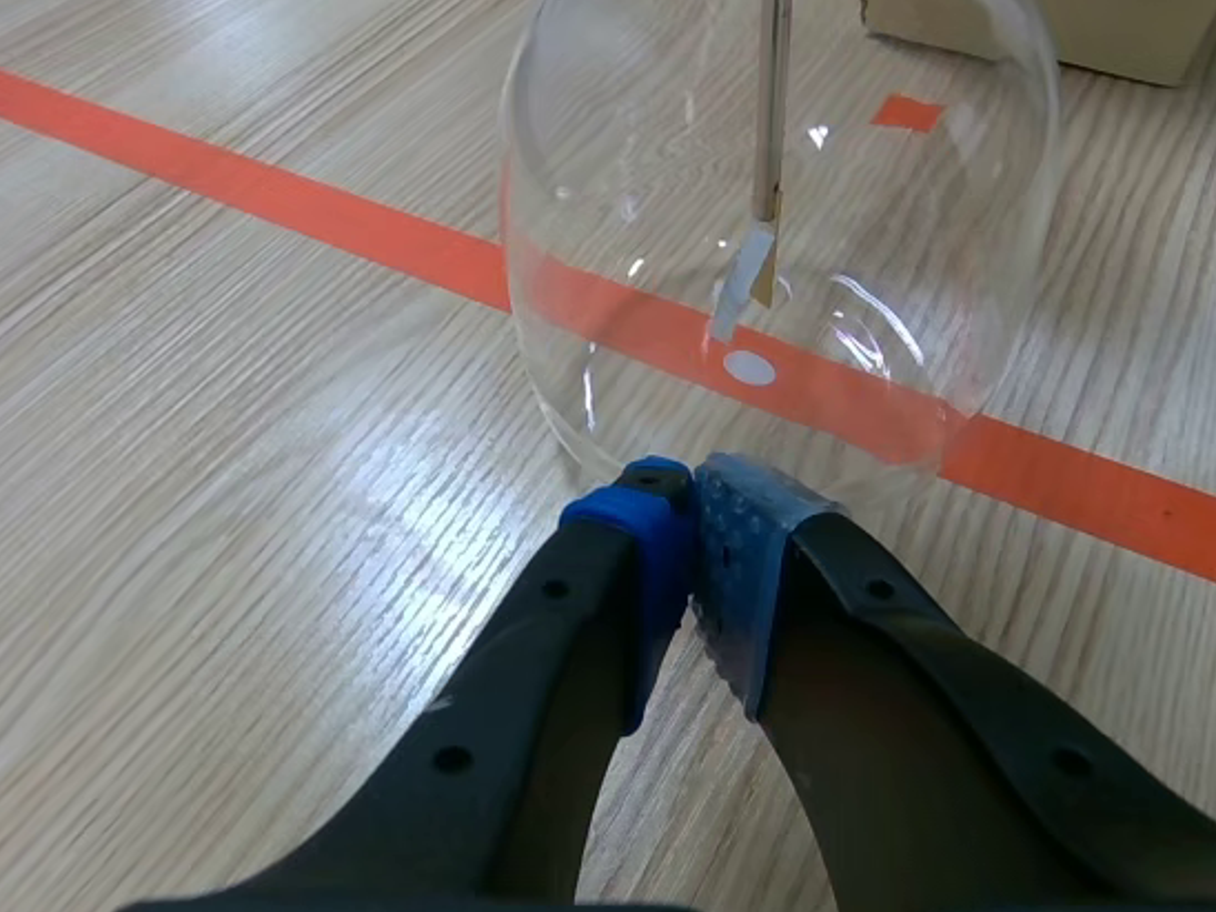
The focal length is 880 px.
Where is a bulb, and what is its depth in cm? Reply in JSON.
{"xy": [826, 333], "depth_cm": 19.9}
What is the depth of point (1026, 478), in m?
0.175
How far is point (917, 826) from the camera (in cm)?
9.3
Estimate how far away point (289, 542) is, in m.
0.175
